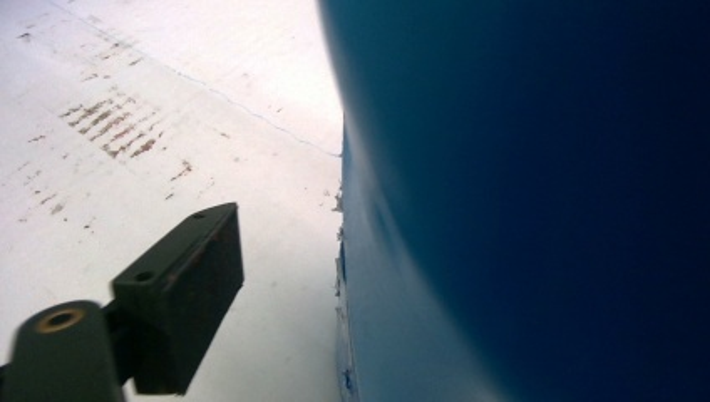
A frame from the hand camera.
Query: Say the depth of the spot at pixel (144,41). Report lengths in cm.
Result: about 28.8 cm
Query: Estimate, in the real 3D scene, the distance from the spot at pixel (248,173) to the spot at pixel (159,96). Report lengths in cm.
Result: about 9.9 cm
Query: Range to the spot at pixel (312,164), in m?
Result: about 0.214 m
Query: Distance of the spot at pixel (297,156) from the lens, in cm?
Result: about 21.8 cm
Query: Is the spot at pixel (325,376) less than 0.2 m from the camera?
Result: yes
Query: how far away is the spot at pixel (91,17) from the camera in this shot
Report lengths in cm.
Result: about 30.6 cm
